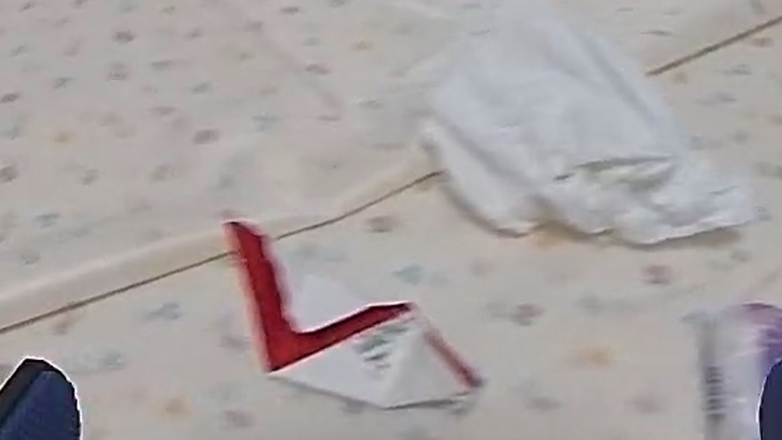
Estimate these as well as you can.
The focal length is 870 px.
1. If a hook dragged the crumpled white tissue horizontally until it reached the nearer side edge of the picture, would it move left or right?
right
2. Suppose the red-and-white torn wrapper slid a tiny bit right within the picture. Would its on-screen distance from the crumpled white tissue grow?
no
